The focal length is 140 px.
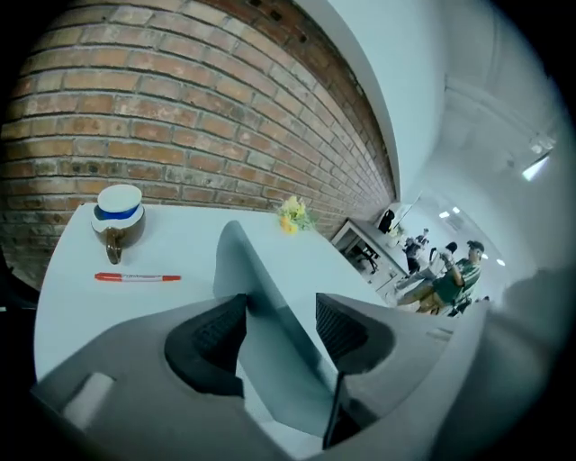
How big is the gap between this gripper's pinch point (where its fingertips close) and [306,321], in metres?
0.183

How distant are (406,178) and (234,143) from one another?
204.6 cm

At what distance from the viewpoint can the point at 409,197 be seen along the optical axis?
2.228 m

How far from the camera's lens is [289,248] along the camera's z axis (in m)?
0.407

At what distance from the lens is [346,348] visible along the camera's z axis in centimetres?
6.8

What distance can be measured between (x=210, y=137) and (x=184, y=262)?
353 mm

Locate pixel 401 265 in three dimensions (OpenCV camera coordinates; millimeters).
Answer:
(1119, 352, 1042)

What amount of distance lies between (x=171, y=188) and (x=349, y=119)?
820 mm

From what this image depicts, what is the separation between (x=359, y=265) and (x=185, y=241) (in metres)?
2.743

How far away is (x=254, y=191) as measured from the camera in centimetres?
55.0

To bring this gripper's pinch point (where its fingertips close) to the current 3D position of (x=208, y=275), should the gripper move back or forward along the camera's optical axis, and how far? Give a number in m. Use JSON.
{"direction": "forward", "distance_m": 0.110}

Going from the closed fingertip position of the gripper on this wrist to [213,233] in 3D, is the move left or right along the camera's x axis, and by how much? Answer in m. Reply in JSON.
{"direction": "left", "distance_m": 0.177}

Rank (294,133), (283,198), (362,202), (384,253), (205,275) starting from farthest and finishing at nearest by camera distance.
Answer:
1. (362,202)
2. (384,253)
3. (283,198)
4. (294,133)
5. (205,275)

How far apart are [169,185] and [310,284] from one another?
0.511 m

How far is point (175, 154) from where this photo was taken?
11.83 inches

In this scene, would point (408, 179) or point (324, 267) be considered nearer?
point (324, 267)

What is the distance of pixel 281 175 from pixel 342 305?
0.567 metres

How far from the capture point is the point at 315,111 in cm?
43.2

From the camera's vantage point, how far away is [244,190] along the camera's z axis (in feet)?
1.707

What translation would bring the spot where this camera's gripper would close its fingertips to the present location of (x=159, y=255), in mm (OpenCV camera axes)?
(-231, -5, 81)

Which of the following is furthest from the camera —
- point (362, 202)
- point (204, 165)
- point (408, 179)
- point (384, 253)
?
point (408, 179)

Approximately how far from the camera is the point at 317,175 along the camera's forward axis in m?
0.688

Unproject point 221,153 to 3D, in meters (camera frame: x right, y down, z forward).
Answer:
(-0.200, -0.239, 0.381)

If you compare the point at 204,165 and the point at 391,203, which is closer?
the point at 204,165

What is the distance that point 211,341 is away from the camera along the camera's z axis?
0.206ft

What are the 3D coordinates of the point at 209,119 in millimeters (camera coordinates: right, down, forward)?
(-211, -307, 292)
